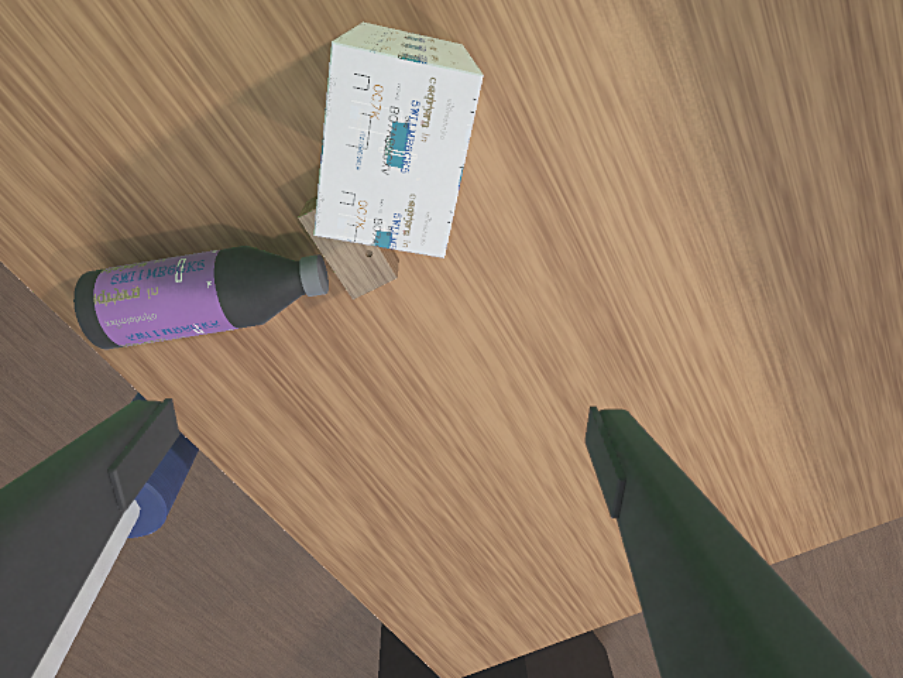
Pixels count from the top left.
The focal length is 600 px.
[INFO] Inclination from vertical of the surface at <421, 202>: 90 degrees
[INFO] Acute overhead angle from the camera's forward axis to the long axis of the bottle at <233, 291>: 85 degrees
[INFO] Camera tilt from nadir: 31 degrees
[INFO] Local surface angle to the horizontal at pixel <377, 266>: 1 degree
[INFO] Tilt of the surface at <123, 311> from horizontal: 16 degrees
